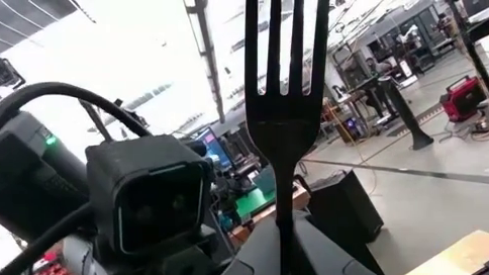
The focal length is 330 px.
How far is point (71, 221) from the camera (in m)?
0.176
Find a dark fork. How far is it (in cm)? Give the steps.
Location: (283, 115)
Opposite edges: (246, 122), (319, 124)
Size in pixels = sqrt((319 - 246)^2 + (124 - 122)^2) = 73 px
Actual size: about 2.2 cm
Distance from the camera = focal length * actual size / size in pixels = 330 * 2.2 / 73 = 9.9 cm
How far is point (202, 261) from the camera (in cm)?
15.8
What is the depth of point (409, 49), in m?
4.872
